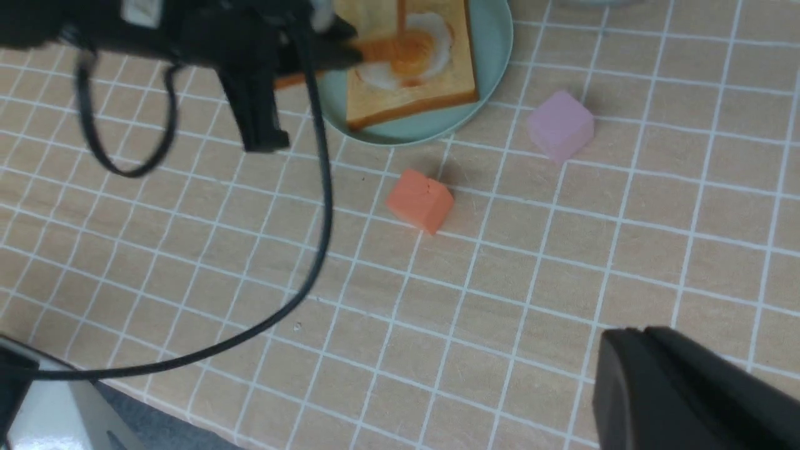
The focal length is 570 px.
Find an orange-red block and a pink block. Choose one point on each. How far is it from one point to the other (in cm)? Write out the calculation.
Orange-red block: at (420, 200), depth ≈ 42.8 cm
Pink block: at (559, 125), depth ≈ 41.6 cm
Difference in the image plane ≈ 11.5 cm
Depth difference = 42.8 − 41.6 = 1.2 cm
Straight-line distance = √(difference in the image plane² + depth difference²) = √(11.5² + 1.2²) = 11.6 cm
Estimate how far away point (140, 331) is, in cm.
50.3
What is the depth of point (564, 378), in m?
0.39
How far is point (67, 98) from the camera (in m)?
0.62
